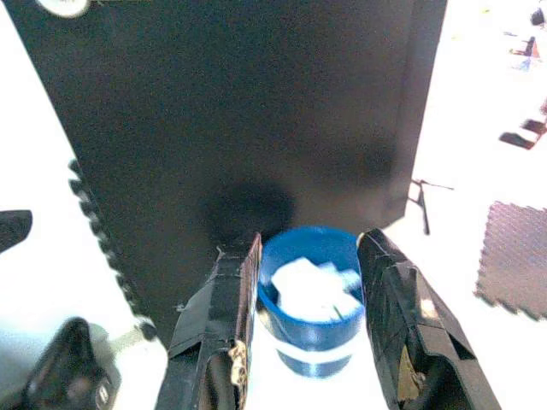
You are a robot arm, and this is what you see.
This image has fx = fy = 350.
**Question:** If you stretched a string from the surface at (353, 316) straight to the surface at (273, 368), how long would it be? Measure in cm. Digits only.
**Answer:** 31.2

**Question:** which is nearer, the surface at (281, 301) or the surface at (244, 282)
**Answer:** surface at (244, 282)

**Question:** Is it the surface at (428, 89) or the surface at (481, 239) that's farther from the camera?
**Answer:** surface at (481, 239)

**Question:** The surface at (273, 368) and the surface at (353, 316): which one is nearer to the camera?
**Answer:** surface at (353, 316)

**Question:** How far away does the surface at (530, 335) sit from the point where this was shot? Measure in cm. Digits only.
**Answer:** 90.5

